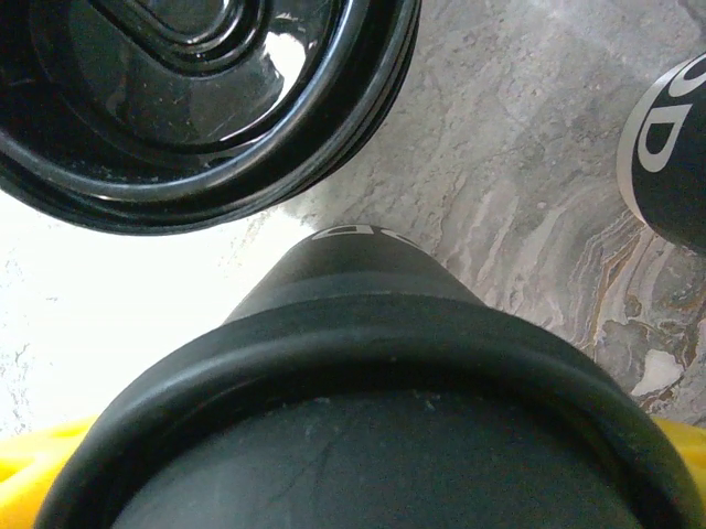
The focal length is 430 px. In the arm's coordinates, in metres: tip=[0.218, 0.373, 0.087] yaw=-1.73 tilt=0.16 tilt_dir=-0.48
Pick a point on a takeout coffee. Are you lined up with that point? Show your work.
Takeout coffee: at (364, 442)
Spot straight below the gripper: (347, 306)
Gap right in the picture ≈ -0.002 m
Gap up in the picture ≈ 0.028 m, ignoring height (the point only appears below the landing spot because of the viewpoint)
Picture right, in the arm's axes = (cos(yaw), sin(yaw)) = (cos(-1.73), sin(-1.73)) = (-0.159, -0.987)
Picture up, in the arm's axes = (-sin(yaw), cos(yaw)) = (0.987, -0.159)
Move = gap right × picture right + gap up × picture up = -0.002 × (-0.159, -0.987) + 0.028 × (0.987, -0.159) = (0.028, -0.002) m
Target = tip + move = (0.218, 0.373) + (0.028, -0.002) = (0.246, 0.371) m
Length of the move = √(0.028² + (-0.002)²) = 0.028 m
Lined up (within 0.02 m)? 0.028 ≥ 0.02, so no
